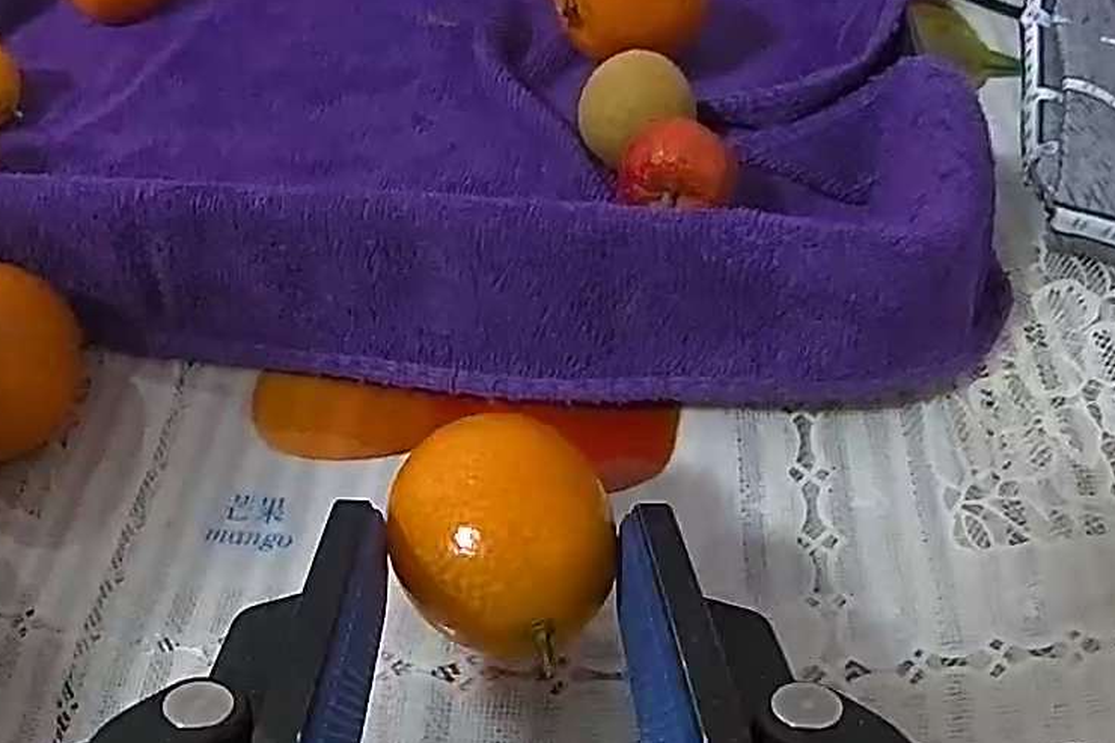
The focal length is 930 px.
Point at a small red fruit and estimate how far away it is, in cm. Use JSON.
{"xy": [680, 162], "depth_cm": 17.5}
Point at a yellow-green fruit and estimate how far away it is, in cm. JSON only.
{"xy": [638, 86], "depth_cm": 19.9}
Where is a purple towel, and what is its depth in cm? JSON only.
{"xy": [412, 113], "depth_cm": 23.5}
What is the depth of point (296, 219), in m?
0.162
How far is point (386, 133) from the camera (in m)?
0.231
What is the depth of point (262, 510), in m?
0.161
